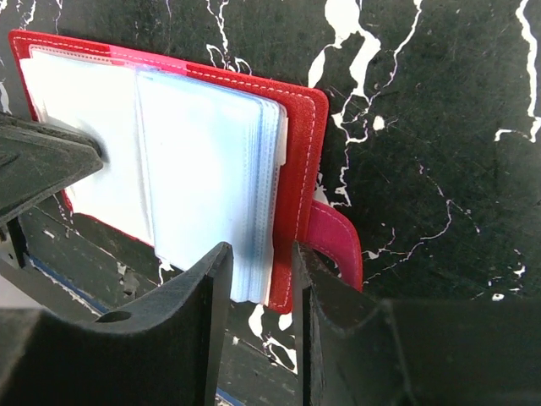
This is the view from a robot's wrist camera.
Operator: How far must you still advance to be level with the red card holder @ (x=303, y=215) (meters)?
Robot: 0.007 meters.
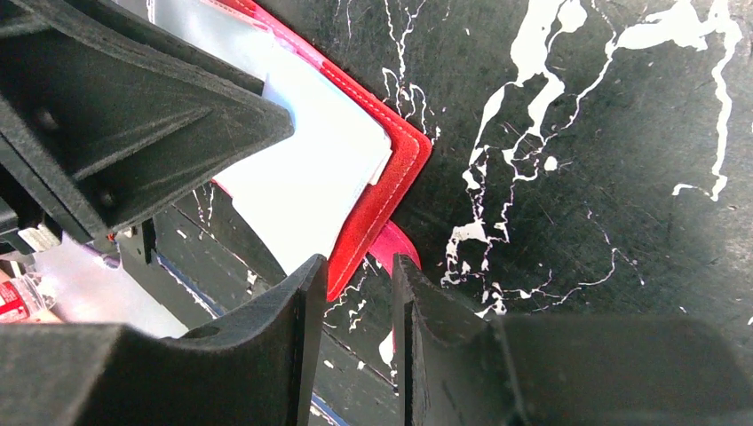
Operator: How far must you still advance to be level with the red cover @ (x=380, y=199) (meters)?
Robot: 0.030 meters.
